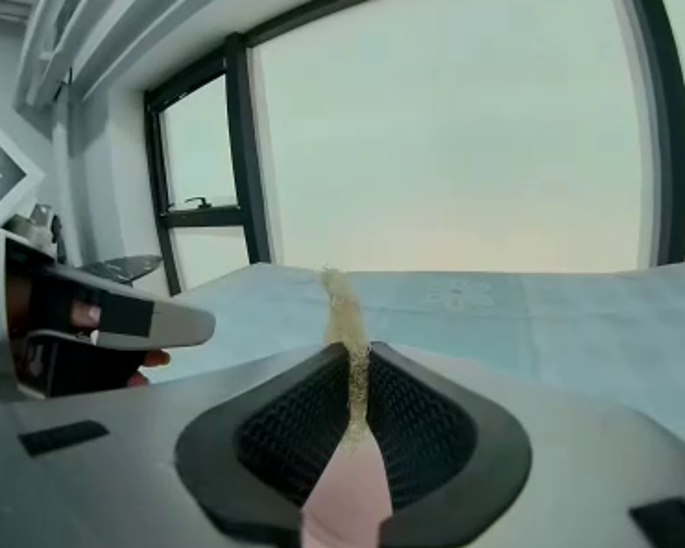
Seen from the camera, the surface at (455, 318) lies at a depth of 490 millimeters.
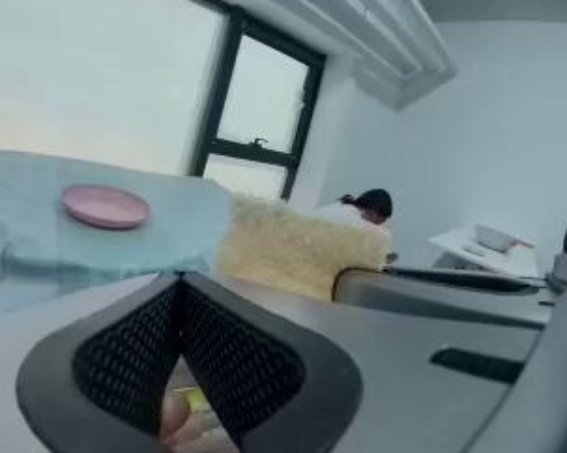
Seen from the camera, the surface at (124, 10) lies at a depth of 975 millimeters.
